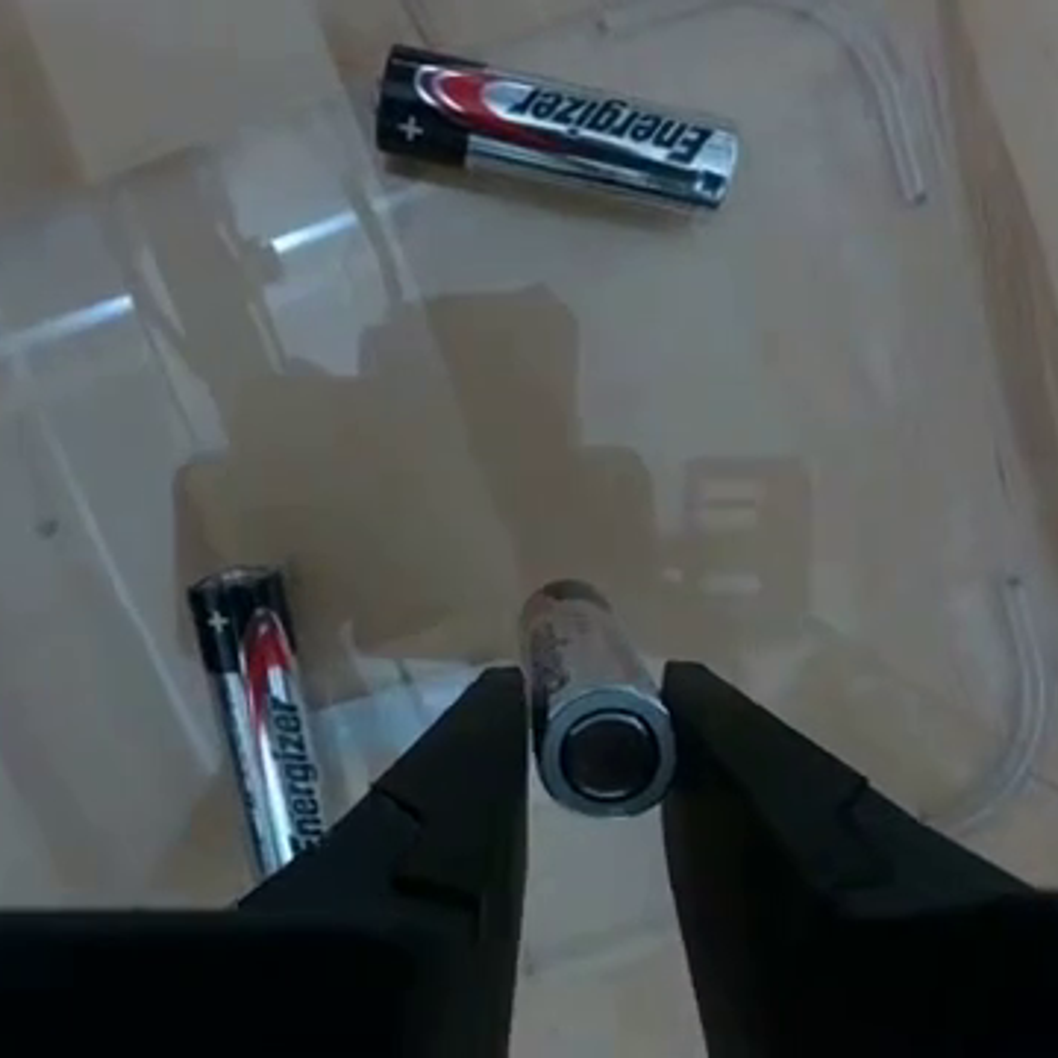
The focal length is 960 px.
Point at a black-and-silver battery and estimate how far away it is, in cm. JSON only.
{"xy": [260, 747], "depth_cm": 14.7}
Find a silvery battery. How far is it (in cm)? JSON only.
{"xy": [606, 739], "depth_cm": 8.7}
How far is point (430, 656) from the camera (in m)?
0.155
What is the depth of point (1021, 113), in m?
0.144
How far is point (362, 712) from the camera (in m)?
0.157
